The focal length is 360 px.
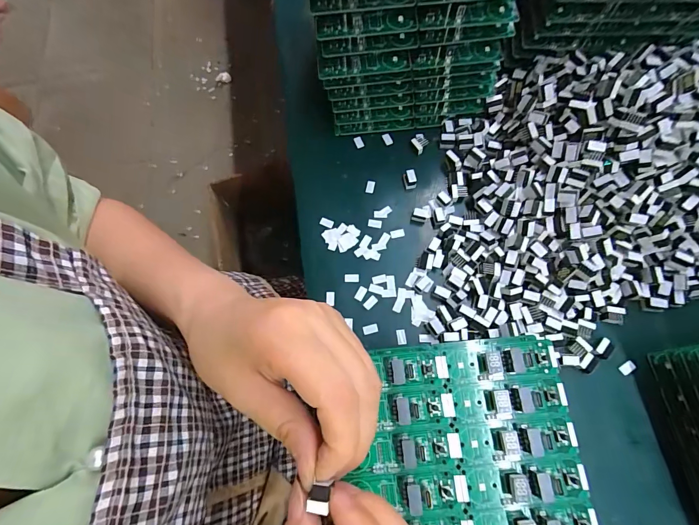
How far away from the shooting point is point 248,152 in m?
1.132

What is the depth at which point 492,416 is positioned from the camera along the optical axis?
0.211m

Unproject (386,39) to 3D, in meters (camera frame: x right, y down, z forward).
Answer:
(0.026, -0.156, 0.254)

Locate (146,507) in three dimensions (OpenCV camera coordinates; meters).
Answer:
(-0.094, 0.114, 0.168)

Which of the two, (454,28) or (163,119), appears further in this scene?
(163,119)

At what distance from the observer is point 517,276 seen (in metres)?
0.268

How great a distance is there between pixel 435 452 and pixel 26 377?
19.7cm

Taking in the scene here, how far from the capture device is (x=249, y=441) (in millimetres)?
314

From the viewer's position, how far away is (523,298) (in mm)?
268

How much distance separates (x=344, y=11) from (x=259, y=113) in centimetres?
100.8

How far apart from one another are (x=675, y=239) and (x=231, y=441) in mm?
373

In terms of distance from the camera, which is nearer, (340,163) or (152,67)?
(340,163)

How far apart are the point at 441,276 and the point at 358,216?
0.085 m

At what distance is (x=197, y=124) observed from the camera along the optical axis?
1.188m

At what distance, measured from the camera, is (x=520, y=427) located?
0.684 feet

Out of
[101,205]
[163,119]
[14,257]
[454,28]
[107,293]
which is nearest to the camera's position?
[14,257]

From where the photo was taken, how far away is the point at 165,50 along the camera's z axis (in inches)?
48.60

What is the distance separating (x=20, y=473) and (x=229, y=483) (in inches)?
7.30

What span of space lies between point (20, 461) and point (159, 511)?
66mm

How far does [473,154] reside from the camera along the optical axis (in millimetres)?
307

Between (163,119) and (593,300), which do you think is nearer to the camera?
(593,300)

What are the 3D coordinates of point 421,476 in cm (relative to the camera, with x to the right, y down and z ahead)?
(4.0, 12.0, 20.3)

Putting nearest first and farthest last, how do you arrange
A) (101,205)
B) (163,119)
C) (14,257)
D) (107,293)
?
(14,257), (107,293), (101,205), (163,119)
